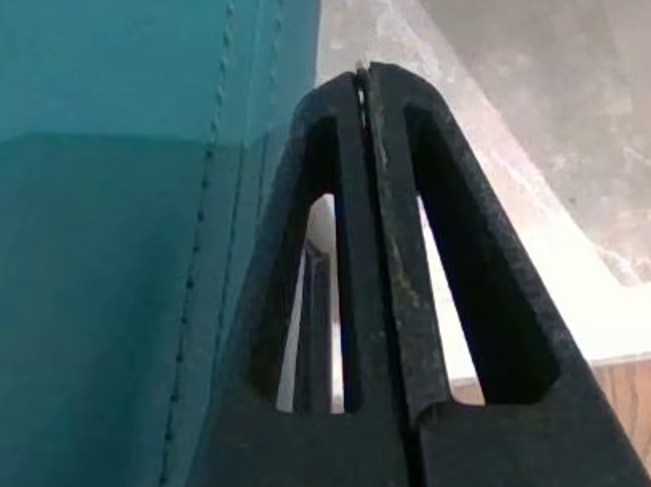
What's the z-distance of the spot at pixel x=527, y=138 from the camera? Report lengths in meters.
Its depth is about 0.786 m.
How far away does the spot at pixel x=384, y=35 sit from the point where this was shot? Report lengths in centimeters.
Looks like 82.2 cm.
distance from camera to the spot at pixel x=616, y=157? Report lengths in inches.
Close to 30.5 in.
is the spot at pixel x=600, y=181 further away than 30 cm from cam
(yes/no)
yes
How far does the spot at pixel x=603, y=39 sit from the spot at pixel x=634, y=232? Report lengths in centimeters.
It comes to 16.4 cm.
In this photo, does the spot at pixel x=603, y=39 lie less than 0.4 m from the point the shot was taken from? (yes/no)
no
